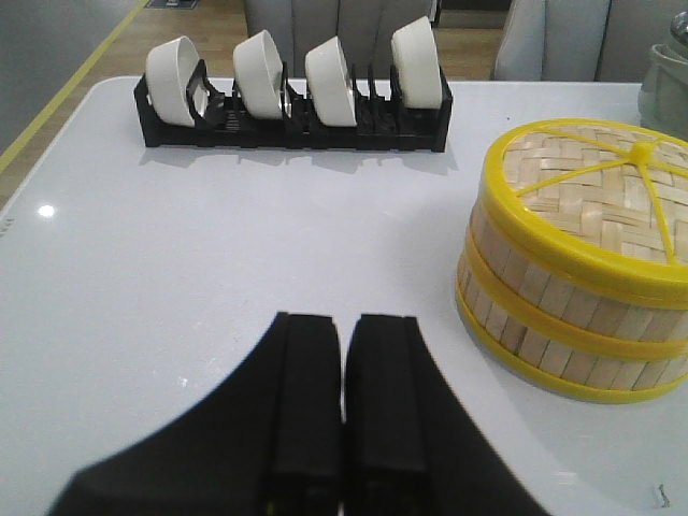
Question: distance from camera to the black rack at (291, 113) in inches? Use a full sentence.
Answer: Looking through the camera, the black rack at (291, 113) is about 28.3 inches away.

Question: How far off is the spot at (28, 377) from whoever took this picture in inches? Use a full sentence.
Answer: The distance from the camera to the spot at (28, 377) comes out to 16.8 inches.

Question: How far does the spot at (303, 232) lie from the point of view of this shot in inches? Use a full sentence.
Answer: The spot at (303, 232) lies at roughly 22.9 inches from the camera.

